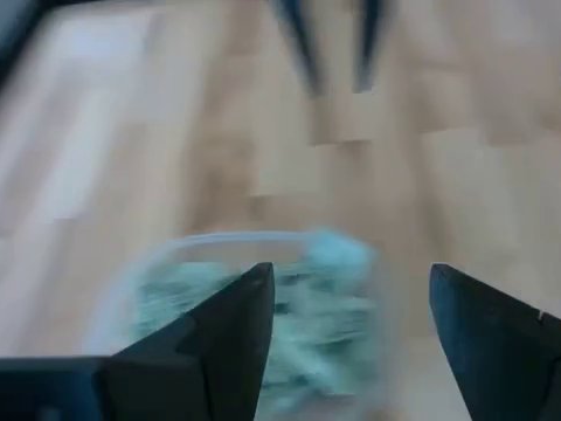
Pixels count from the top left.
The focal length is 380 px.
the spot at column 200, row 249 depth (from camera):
27 cm
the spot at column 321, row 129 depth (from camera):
30 cm
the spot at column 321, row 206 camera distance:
26 cm
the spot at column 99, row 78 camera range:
40 cm
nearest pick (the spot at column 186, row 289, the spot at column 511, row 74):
the spot at column 186, row 289
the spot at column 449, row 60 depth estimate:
32 cm
